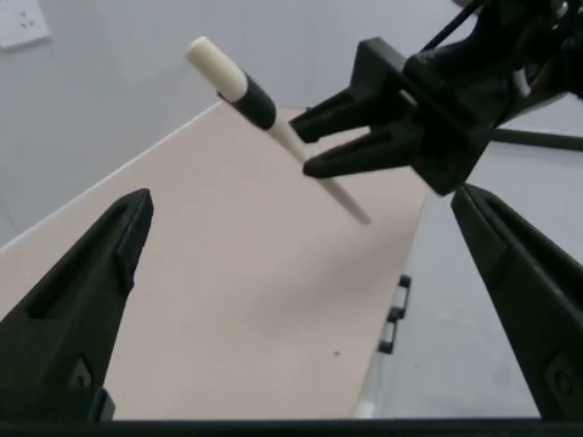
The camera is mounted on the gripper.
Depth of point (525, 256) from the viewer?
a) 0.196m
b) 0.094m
b)
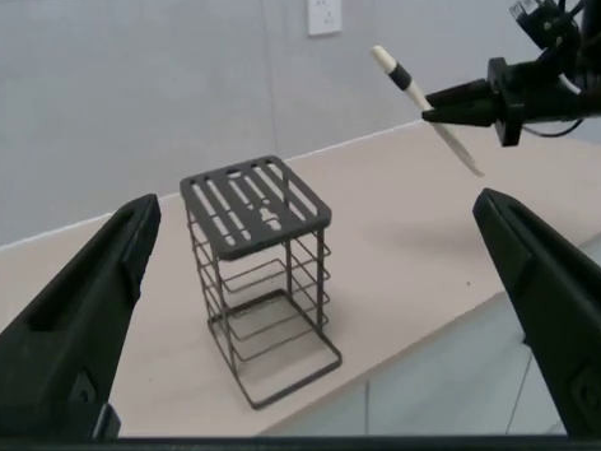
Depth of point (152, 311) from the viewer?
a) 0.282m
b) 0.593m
b)
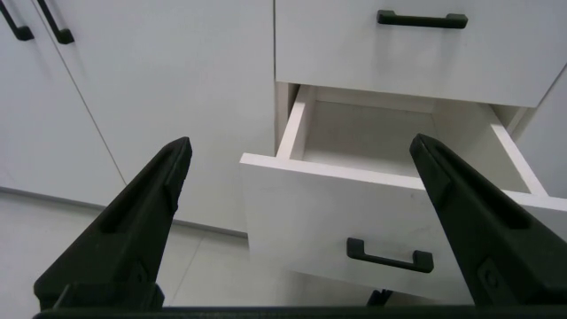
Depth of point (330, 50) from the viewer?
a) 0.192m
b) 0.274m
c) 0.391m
c)
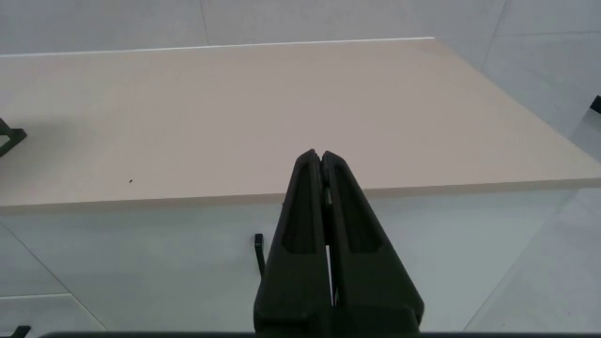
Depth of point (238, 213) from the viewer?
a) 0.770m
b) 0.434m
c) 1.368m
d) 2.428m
b)
